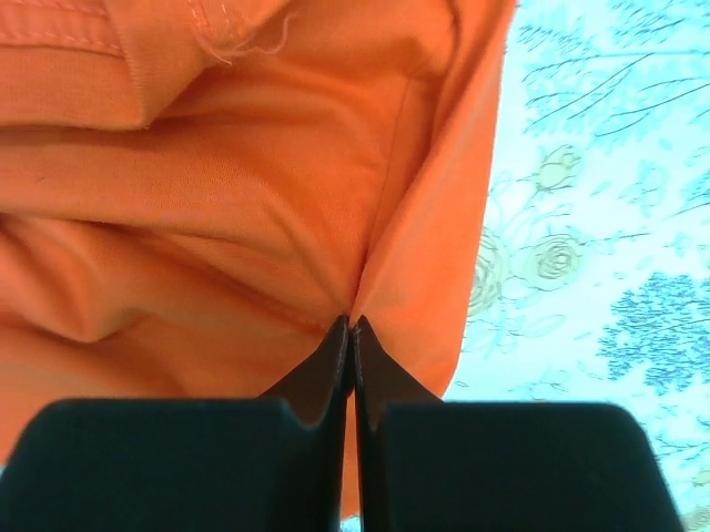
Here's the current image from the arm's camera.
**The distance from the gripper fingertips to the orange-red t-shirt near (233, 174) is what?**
63 mm

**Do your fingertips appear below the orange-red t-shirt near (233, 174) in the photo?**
yes

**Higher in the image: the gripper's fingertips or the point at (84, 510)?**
the gripper's fingertips

